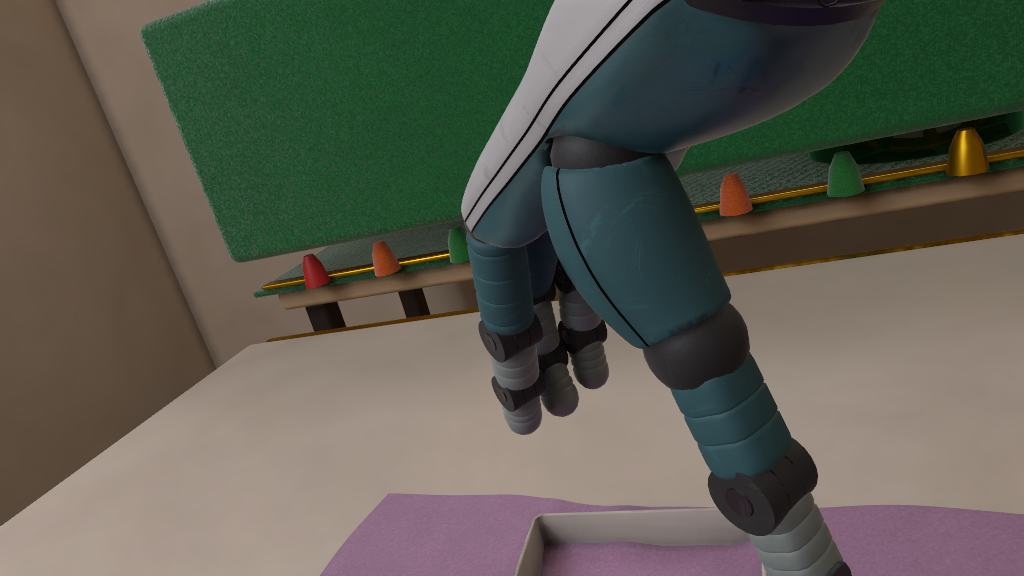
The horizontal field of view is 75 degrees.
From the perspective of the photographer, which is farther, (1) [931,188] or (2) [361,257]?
(2) [361,257]

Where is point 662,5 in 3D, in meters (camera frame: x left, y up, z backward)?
(-0.024, 0.046, -0.108)

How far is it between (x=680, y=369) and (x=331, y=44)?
3.241 ft

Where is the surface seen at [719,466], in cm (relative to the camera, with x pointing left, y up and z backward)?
(-4.5, -3.8, -14.3)

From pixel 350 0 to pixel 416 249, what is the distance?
456 mm

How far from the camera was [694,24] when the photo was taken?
0.355 feet

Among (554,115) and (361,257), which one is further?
(361,257)

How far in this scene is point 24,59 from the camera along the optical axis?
1756 millimetres

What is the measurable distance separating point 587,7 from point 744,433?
89 mm

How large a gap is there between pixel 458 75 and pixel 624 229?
2.915ft

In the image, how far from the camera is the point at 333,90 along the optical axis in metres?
1.023

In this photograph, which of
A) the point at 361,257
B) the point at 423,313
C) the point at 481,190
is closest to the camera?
the point at 481,190

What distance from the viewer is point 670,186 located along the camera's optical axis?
5.33 inches

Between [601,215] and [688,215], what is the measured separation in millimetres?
19

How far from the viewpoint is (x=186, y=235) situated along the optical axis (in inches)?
80.67

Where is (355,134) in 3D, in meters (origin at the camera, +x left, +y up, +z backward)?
(0.245, 0.240, -1.040)

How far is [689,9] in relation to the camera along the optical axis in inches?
4.22

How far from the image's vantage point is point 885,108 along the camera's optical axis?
838 millimetres

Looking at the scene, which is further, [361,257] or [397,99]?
[361,257]

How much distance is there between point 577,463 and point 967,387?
13.30 inches

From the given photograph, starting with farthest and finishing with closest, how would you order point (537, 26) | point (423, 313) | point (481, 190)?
1. point (423, 313)
2. point (537, 26)
3. point (481, 190)

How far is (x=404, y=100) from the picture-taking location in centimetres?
99.9

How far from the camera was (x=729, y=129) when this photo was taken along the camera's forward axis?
0.418 feet
